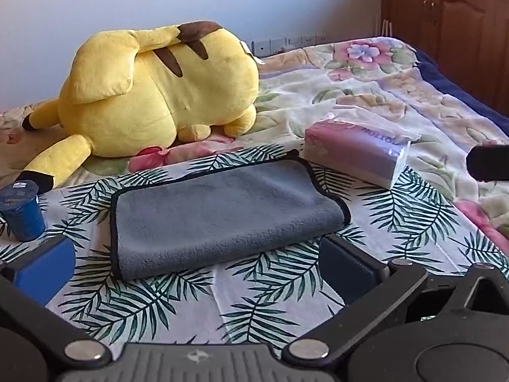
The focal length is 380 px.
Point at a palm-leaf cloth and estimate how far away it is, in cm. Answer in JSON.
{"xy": [145, 297], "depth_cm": 38.3}
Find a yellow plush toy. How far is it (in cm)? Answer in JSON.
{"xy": [160, 93], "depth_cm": 66.9}
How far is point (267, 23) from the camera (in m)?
1.694
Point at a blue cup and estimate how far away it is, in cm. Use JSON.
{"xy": [22, 210], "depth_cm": 45.0}
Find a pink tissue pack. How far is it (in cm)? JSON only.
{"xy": [354, 149], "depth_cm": 51.9}
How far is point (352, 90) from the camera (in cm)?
84.0
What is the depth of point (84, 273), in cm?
42.2
